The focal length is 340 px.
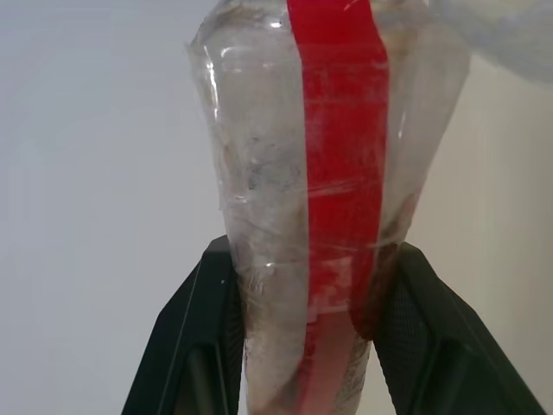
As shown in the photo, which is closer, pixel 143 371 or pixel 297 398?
pixel 143 371

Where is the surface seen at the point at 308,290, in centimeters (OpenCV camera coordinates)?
(0.6, 1.6, 6.8)

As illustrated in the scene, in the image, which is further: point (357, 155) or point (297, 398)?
point (297, 398)

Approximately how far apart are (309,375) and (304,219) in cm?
4.2

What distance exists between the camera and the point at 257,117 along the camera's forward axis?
60 millimetres

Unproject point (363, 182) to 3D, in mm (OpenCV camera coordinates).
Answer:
(15, -5, 60)

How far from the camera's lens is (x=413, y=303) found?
6.3 centimetres

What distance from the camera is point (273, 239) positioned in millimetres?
65

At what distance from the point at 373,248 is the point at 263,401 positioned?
0.051m

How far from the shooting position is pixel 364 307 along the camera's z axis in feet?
0.236

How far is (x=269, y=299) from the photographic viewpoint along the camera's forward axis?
0.070 m

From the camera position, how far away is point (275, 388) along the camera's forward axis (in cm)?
8.4

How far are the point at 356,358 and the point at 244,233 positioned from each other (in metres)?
0.042

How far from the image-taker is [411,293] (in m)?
0.064

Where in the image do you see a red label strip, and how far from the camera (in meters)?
[338, 156], 0.059 meters

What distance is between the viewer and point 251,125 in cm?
6.1
